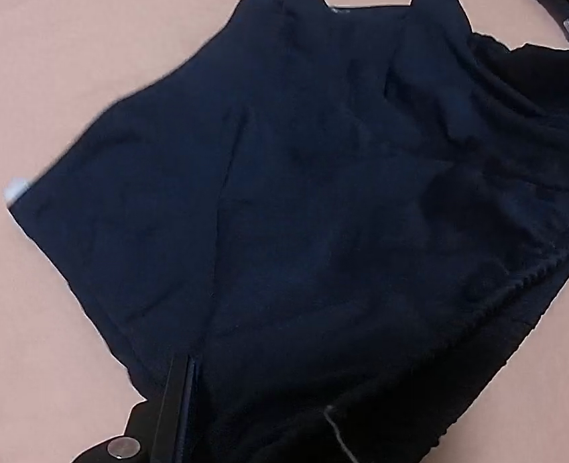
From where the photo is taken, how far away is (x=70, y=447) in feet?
0.583

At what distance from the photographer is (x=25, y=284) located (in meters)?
0.215

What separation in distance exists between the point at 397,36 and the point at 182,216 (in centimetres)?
18.2

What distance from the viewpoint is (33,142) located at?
261 mm

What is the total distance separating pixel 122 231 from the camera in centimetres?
16.4

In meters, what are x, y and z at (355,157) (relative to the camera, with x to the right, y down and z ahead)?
(0.035, -0.036, 0.199)

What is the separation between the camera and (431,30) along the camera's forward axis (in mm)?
243

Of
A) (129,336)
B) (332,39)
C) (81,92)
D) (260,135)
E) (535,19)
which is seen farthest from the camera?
(535,19)

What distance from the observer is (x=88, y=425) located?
0.184m

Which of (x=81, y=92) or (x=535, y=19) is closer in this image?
(x=81, y=92)

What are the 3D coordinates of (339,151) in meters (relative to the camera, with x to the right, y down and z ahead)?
(0.027, -0.038, 0.198)

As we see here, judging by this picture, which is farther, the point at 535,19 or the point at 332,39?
the point at 535,19

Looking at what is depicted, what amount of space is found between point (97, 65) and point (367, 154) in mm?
229

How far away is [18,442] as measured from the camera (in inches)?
6.87

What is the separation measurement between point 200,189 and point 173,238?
0.079 feet

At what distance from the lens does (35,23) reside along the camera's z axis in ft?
1.044

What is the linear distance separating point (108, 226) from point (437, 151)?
6.53 inches

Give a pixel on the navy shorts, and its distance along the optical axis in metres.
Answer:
(343, 177), 0.192 metres
